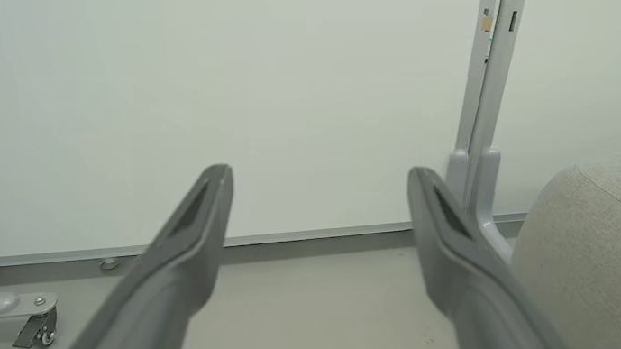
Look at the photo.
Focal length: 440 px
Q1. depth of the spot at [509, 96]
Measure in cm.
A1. 82.1 centimeters from the camera.

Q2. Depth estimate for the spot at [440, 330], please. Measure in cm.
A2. That's 76.1 centimeters.

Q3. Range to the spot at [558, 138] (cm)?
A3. The camera is 88.7 centimeters from the spot at [558, 138].

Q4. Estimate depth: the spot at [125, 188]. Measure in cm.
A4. Looks like 76.0 centimeters.

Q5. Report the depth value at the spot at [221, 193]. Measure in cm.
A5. Depth: 9.5 centimeters.

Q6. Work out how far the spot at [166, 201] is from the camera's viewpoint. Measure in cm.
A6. Its depth is about 78.5 centimeters.

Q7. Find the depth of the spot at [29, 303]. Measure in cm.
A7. Roughly 69.4 centimeters from the viewpoint.

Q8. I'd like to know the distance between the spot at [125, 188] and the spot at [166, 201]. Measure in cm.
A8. That's roughly 7.2 centimeters.

